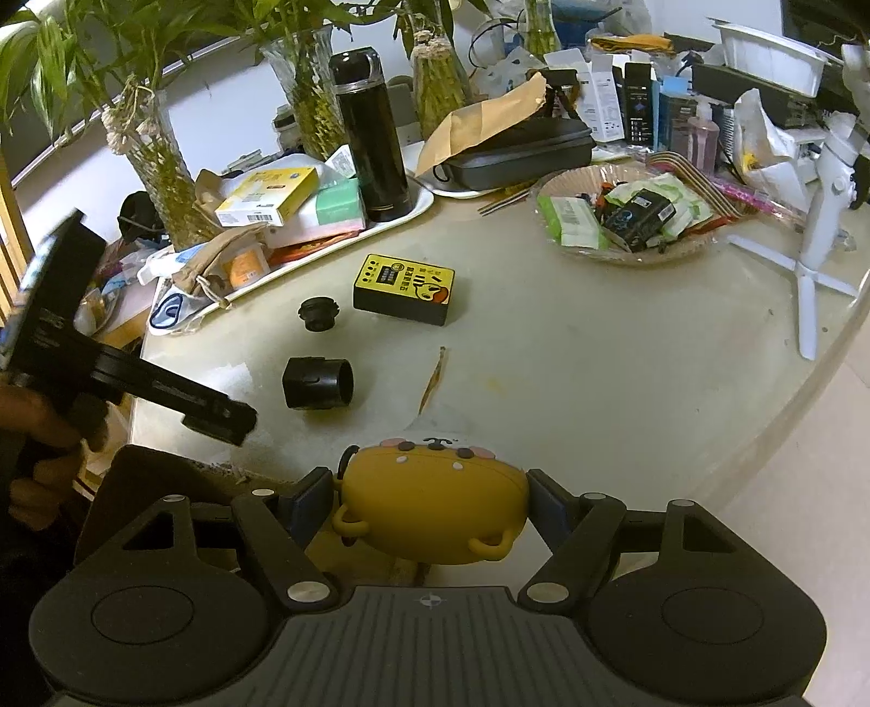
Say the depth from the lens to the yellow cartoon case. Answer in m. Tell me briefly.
0.106 m, roughly.

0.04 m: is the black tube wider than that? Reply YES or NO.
YES

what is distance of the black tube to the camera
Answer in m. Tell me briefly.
I'd say 0.302 m.

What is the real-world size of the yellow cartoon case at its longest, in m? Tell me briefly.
It's 0.054 m long.

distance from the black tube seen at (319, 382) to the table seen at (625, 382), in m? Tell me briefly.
Estimated: 0.236 m.

